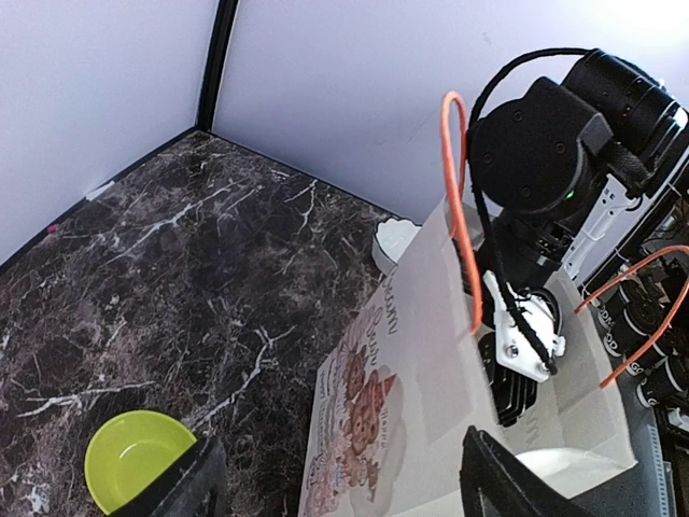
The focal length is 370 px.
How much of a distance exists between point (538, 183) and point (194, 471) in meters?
0.17

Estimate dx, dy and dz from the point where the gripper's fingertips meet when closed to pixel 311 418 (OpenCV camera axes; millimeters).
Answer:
(-30, 126, 302)

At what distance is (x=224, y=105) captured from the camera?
777 mm

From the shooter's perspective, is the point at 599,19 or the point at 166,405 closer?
the point at 166,405

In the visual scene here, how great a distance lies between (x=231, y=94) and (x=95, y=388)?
67.0 centimetres

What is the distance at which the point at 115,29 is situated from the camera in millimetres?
408

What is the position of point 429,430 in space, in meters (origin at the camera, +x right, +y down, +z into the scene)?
(0.048, 0.088, 0.174)

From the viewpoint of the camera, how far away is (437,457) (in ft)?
0.51

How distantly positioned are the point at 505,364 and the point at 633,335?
0.71 meters

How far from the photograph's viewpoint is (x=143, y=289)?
0.44 m

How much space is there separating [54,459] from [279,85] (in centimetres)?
75.1

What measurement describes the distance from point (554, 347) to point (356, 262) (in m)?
0.42

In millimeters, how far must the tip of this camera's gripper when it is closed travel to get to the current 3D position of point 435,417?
99

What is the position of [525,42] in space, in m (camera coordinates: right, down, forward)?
(0.343, -0.391, 0.524)

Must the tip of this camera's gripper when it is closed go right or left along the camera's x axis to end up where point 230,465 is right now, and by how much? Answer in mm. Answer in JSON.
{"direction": "left", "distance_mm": 109}

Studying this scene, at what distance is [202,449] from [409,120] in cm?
71.4

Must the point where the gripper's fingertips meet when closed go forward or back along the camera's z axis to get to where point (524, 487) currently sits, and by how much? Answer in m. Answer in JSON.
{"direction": "back", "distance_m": 0.032}

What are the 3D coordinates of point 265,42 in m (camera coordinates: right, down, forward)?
(-0.146, -0.451, 0.668)

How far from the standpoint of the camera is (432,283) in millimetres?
236

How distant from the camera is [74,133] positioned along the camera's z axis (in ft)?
1.44

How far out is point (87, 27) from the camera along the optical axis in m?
0.36

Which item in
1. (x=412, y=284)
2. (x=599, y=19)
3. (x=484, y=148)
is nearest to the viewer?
(x=484, y=148)

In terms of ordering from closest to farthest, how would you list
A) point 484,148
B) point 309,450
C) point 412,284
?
point 484,148
point 412,284
point 309,450

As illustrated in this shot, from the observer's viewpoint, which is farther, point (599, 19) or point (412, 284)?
point (599, 19)

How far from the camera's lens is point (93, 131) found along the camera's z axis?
477mm

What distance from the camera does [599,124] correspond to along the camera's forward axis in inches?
5.45

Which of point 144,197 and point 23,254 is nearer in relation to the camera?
point 23,254
